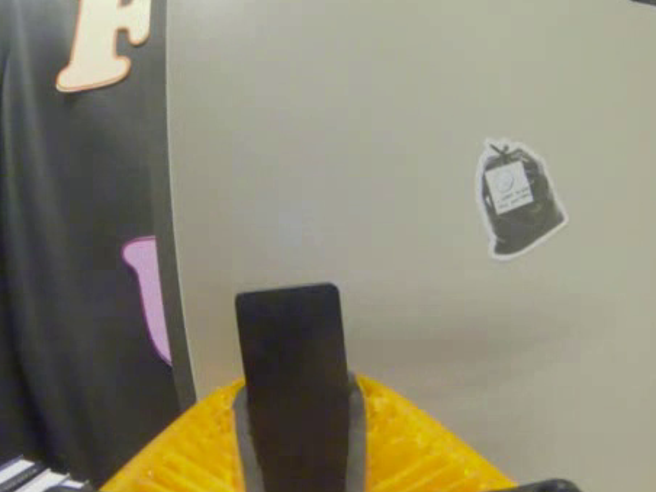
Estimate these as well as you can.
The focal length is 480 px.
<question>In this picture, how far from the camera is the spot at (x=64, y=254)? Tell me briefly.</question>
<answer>About 29.4in from the camera.</answer>
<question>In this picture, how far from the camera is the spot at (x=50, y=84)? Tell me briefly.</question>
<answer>About 29.2in from the camera.</answer>
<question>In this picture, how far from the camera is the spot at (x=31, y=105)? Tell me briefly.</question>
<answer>About 29.0in from the camera.</answer>
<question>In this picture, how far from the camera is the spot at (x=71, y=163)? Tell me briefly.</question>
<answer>About 29.4in from the camera.</answer>
